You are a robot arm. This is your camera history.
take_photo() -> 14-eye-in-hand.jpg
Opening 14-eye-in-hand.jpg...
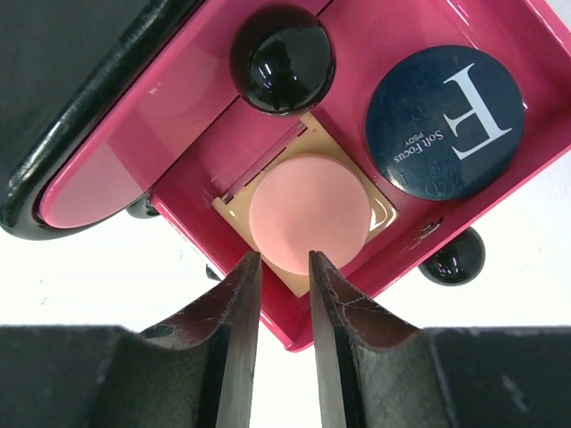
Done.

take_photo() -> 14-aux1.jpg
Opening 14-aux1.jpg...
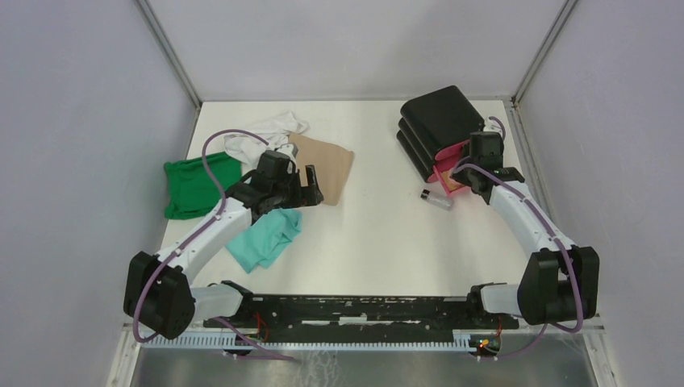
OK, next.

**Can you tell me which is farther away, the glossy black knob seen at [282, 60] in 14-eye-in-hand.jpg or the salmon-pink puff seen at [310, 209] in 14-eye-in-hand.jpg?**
the salmon-pink puff

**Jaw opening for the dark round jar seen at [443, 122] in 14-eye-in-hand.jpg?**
2.5 inches

